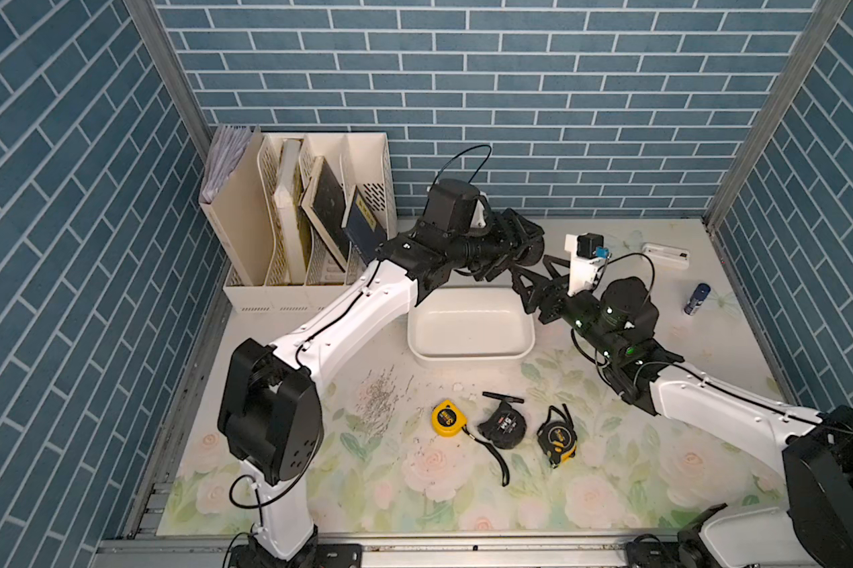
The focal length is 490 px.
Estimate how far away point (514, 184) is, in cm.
120.3
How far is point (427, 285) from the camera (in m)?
0.62
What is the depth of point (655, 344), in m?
0.68
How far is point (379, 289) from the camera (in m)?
0.57
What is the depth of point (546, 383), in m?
0.96
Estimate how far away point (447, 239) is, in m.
0.64
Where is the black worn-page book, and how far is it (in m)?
(322, 205), 1.004 m
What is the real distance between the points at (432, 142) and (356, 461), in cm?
67.0
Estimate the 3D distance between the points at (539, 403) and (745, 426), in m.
0.46
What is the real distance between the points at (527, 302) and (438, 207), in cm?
21.8
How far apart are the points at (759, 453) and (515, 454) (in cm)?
44.4
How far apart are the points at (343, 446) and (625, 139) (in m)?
0.85
